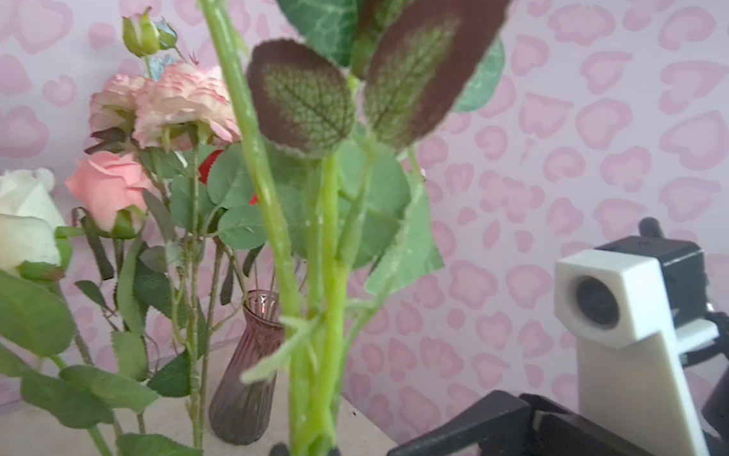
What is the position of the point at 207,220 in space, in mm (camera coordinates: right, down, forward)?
(-110, -5, 287)

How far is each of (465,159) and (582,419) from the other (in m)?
0.646

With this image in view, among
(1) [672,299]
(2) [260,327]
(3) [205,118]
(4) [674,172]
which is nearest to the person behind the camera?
(1) [672,299]

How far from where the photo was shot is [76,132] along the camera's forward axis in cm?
52.8

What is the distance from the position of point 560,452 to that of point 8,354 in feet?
0.858

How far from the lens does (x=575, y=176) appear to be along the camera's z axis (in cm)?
74.6

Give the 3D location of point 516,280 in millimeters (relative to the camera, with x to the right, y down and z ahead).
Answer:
(254, 84, 793)

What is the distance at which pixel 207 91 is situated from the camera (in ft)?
0.846

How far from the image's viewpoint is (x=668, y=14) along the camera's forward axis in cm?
68.4

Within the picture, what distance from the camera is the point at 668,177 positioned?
27.23 inches

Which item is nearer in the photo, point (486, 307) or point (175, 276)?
point (175, 276)

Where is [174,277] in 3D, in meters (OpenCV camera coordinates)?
(-0.137, 0.033, 0.294)

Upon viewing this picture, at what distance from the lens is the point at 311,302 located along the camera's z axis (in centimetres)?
8.6

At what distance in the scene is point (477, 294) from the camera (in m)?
0.824

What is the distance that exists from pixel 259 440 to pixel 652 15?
2.787 feet

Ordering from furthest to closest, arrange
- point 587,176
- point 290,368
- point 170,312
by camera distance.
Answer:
1. point 587,176
2. point 170,312
3. point 290,368

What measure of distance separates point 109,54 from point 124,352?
1.447 feet

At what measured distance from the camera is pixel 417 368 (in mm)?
885

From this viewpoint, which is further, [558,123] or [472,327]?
[472,327]

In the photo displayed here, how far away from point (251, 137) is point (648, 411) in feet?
0.645

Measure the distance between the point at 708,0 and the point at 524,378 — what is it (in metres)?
0.581

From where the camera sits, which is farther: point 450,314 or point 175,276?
point 450,314

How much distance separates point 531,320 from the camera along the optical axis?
2.573 feet
